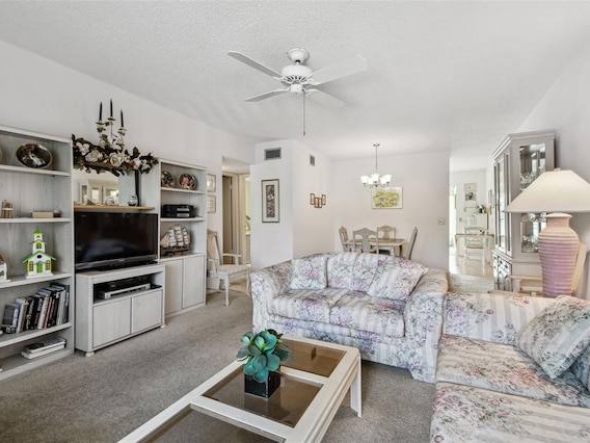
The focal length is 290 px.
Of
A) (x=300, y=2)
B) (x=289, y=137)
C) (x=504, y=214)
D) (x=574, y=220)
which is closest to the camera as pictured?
(x=300, y=2)

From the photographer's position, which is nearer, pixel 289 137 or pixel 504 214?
pixel 504 214

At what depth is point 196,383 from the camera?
2.18 metres

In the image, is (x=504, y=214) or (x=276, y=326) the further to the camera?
(x=504, y=214)

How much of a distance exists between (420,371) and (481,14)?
8.54 feet

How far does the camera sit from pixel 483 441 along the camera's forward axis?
3.39ft

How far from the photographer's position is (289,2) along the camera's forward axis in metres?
1.92

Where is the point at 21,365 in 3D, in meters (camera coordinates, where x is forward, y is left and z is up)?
(2.34, 2.17, -1.14)

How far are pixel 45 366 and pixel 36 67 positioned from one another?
262cm

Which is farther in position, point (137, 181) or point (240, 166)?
point (240, 166)

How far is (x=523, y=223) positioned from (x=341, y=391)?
2721 millimetres

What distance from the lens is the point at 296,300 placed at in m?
2.70

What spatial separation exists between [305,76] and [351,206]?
502cm

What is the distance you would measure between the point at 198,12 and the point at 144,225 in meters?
2.22

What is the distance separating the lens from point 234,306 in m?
4.09

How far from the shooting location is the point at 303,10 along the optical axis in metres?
1.99

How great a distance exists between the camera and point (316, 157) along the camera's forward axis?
20.4ft

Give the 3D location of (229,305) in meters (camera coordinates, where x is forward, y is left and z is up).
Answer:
(4.12, 0.92, -1.17)

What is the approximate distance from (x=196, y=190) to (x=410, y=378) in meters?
3.28

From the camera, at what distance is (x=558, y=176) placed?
206cm

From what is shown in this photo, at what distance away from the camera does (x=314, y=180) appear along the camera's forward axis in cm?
612

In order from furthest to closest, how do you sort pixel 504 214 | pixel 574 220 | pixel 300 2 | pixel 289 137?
pixel 289 137 → pixel 504 214 → pixel 574 220 → pixel 300 2

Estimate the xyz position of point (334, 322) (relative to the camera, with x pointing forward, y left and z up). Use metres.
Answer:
(2.48, -0.34, -0.86)
